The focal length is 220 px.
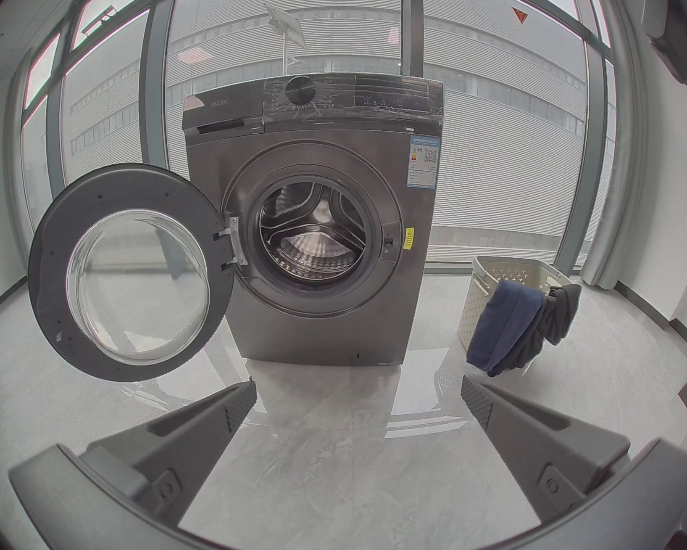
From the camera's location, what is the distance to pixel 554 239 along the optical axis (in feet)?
4.275

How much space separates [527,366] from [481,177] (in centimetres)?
108.8

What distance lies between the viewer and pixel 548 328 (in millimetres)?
559

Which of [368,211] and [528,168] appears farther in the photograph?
[528,168]

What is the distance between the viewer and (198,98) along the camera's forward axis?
354mm

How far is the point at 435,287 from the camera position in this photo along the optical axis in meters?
1.220

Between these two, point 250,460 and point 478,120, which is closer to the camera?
point 250,460

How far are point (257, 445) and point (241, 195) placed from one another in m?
0.660

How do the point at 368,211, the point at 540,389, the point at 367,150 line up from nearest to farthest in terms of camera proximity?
the point at 367,150 → the point at 368,211 → the point at 540,389

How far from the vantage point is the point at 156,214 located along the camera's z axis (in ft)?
1.100

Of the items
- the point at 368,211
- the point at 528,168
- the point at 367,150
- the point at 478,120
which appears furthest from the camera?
the point at 528,168

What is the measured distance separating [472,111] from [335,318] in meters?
1.344

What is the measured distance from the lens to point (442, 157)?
43.06 inches

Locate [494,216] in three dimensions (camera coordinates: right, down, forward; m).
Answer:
(1.006, -0.391, 1.248)

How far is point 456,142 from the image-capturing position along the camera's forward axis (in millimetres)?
1047

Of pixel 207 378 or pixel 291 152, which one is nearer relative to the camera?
pixel 291 152

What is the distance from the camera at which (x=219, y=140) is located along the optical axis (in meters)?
0.404

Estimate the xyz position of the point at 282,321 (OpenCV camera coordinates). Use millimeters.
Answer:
(-183, 141, 643)

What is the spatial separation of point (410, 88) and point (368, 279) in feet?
1.484

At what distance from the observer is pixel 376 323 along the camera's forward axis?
632mm

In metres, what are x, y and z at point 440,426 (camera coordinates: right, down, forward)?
(0.283, 0.448, 0.530)

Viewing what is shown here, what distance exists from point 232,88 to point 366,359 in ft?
2.751

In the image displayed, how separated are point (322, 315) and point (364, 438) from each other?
371 mm
